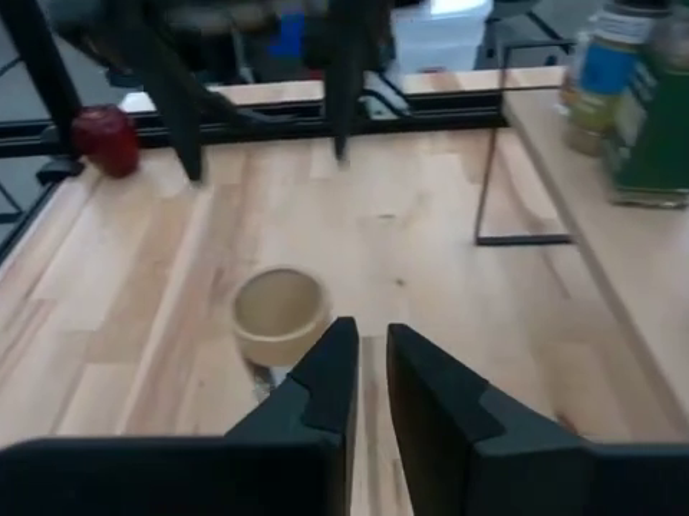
Let me know the depth of the surface at (368, 280). No need to be exact. Reply in plain English. -> 43 centimetres from the camera.
For my depth test, please say which of the surface at (102, 228) and the surface at (531, 261) is the farther object. Reply in plain English. -> I'd go with the surface at (102, 228).
i need the depth for the surface at (445, 426)
No need to be exact. Reply in plain English. -> I'd estimate 7 centimetres.
If you stretched a string from the surface at (445, 426) straight to the surface at (102, 228), how long would it be? No need to be exact. Reply in plain English. -> My estimate is 52 centimetres.
Along the viewing direction, how far away is the surface at (191, 102)? No need to be exact. Reply in plain English. -> Depth: 24 centimetres.
